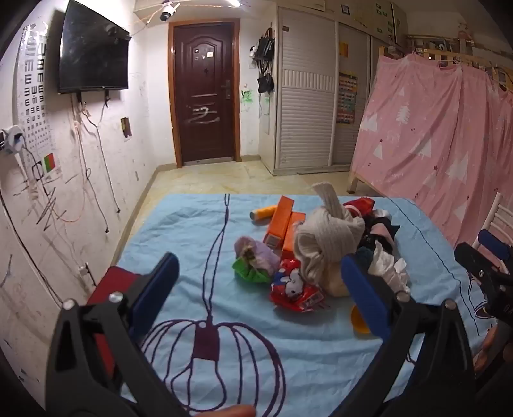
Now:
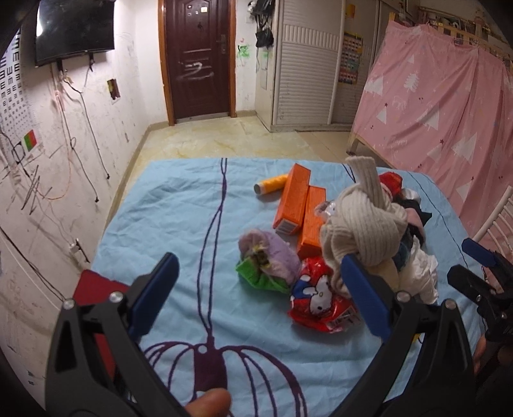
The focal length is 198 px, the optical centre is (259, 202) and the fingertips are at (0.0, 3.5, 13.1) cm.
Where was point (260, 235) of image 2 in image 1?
[249, 239]
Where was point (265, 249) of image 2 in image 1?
[252, 248]
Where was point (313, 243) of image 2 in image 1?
[290, 249]
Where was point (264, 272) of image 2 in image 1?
[252, 267]
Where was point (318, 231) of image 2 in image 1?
[293, 238]
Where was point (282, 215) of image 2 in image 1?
[268, 231]
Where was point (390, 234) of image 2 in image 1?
[343, 234]
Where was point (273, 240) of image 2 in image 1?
[260, 245]
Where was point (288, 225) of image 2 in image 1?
[273, 239]
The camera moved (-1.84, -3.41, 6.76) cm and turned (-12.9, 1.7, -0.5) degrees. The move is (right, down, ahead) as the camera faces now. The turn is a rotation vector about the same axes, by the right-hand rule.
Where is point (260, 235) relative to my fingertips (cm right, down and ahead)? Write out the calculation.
In image 1: (249, 239)
Lens distortion: small
Corrected for the turn = (249, 239) rotated by (12.9, -1.7, 0.5) degrees = (243, 194)
Shift in y = 194 - 235 = -41 px
Pixels from centre = 194 - 202 = -8 px
Depth = (focal length * move down - pixels from centre * move ahead) / shift = (198 * (-3.41) - (-8) * 6.76) / (-41) = (-675.18 - (-54.08)) / (-41) = -621.1 / (-41) = 15.1 cm
Right of the camera = (x - centre x) * depth / focal length = (260 - 259) * 15.1 / 198 = 0.1 cm
Down from the camera = (y - centre y) * depth / focal length = (235 - 202) * 15.1 / 198 = 2.5 cm
Offset = (right, down, depth) - fingertips = (0.1, 2.5, 15.1) - (0.0, 3.5, 13.1) = (0.1, -1.0, 2.0) cm
Between the fingers? no
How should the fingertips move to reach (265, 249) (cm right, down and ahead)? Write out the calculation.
In image 1: (252, 248)
Lens distortion: small
Corrected for the turn = (252, 248) rotated by (12.9, -1.7, 0.5) degrees = (246, 203)
Shift in y = 203 - 249 = -46 px
Pixels from centre = 203 - 202 = 1 px
Depth = (focal length * move down - pixels from centre * move ahead) / shift = (198 * (-3.41) - 1 * 6.76) / (-46) = (-675.18 - 6.76) / (-46) = -681.94 / (-46) = 14.8 cm
Right of the camera = (x - centre x) * depth / focal length = (265 - 259) * 14.8 / 198 = 0.4 cm
Down from the camera = (y - centre y) * depth / focal length = (249 - 202) * 14.8 / 198 = 3.5 cm
Offset = (right, down, depth) - fingertips = (0.4, 3.5, 14.8) - (0.0, 3.5, 13.1) = (0.4, 0.0, 1.7) cm
Between the fingers? no
